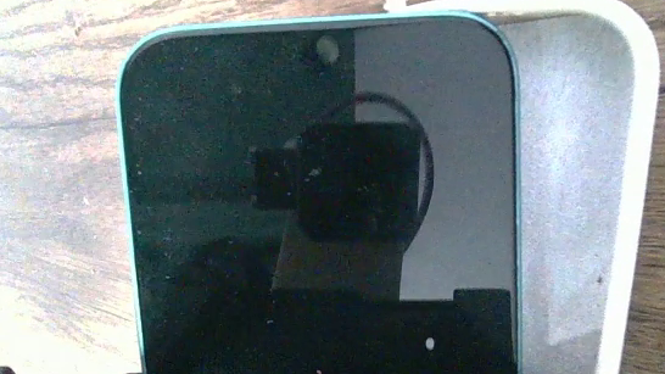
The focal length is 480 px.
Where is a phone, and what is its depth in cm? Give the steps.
Position in the image: (322, 165)
Opposite edges: (134, 272), (518, 269)
Span in the image = sqrt((518 - 134)**2 + (272 - 269)**2) = 384 px
Physical span ~ 6.9 cm
Depth = focal length * physical span / span in the image = 480 * 6.9 / 384 = 8.6 cm
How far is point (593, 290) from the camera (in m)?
0.090
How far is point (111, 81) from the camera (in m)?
0.161
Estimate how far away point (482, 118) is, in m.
0.080
